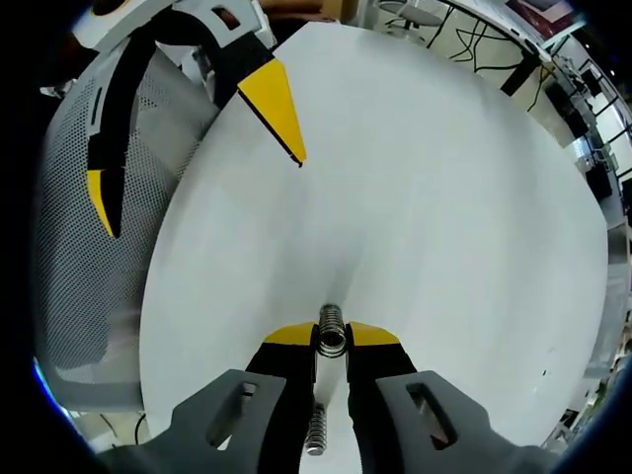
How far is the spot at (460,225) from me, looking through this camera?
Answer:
6.8 inches
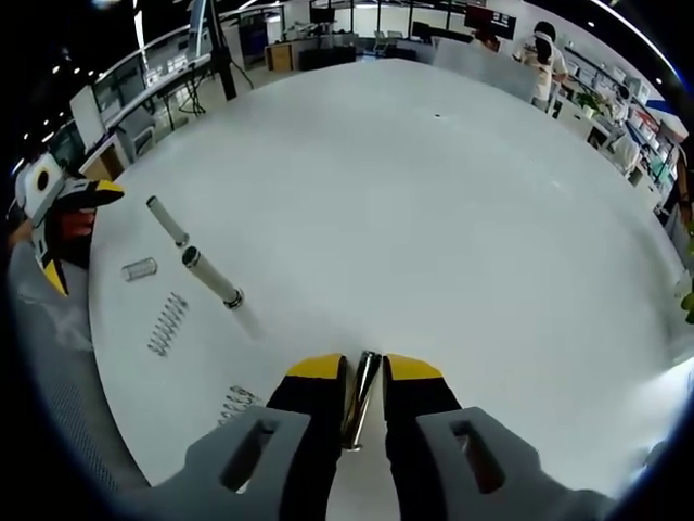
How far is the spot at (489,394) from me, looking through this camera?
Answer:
4.3 inches
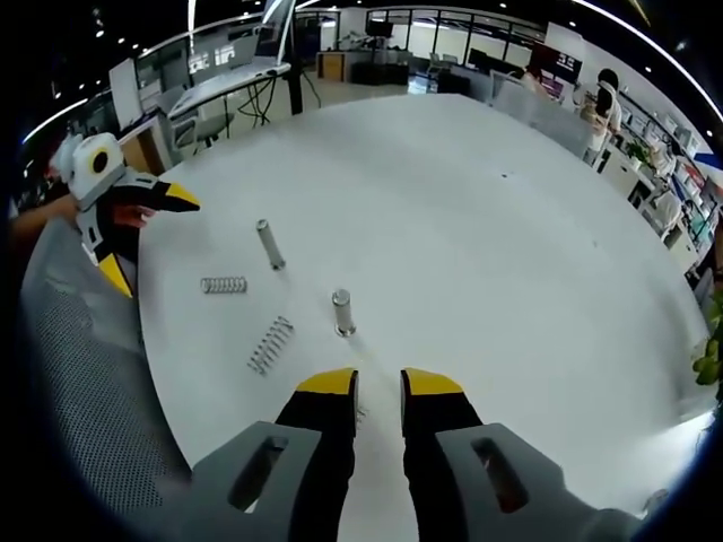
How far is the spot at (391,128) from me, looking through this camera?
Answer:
18.4 inches
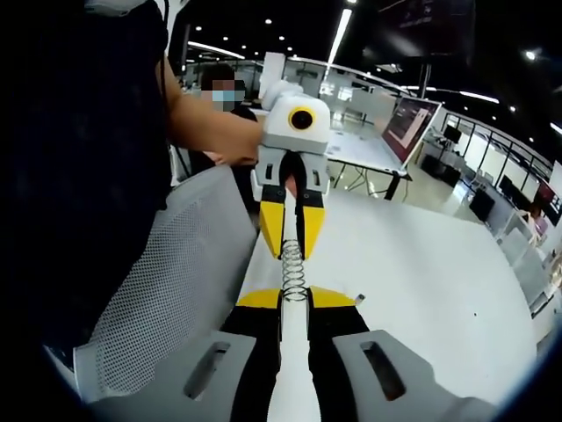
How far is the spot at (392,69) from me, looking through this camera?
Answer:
134.7 inches
